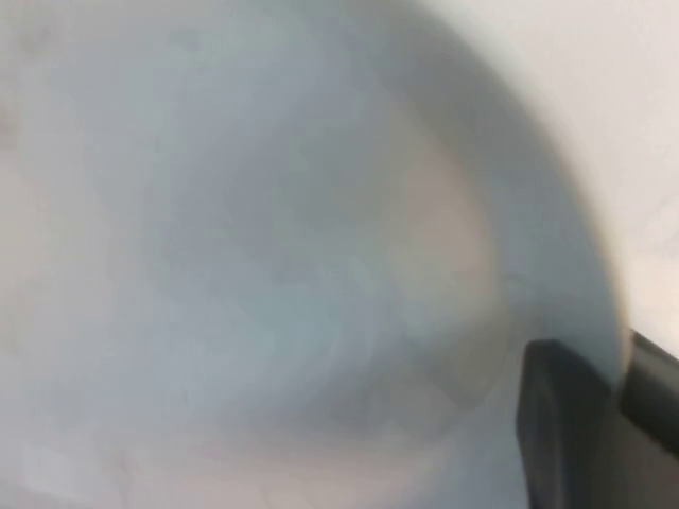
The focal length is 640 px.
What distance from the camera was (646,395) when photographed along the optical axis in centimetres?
9.1

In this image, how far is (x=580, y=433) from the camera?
0.268ft

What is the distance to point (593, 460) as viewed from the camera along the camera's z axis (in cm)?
7.5

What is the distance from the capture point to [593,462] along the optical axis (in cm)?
7.4

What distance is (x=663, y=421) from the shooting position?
3.35 inches

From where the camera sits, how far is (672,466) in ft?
0.24
